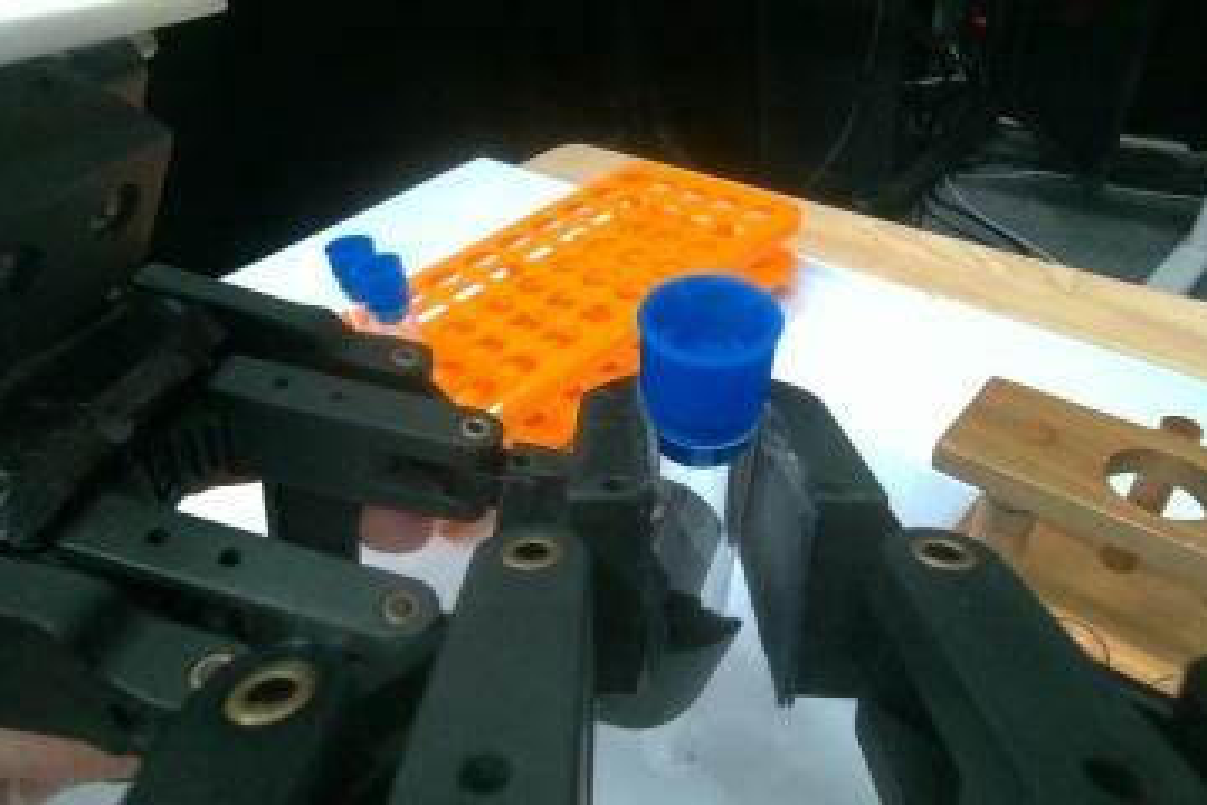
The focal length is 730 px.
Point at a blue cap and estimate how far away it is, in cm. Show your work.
Pixel: (709, 316)
Opposite edges: (710, 276), (710, 464)
Size in pixels = 464 − 276 = 188 px
Actual size ≈ 2.0 cm
Distance from the camera = focal length × actual size ÷ size in pixels = 730 × 2.0 ÷ 188 = 7.8 cm
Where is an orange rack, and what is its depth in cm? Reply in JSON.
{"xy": [528, 303], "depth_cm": 33.2}
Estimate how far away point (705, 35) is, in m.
1.447
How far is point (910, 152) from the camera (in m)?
1.683
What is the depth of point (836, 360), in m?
0.349
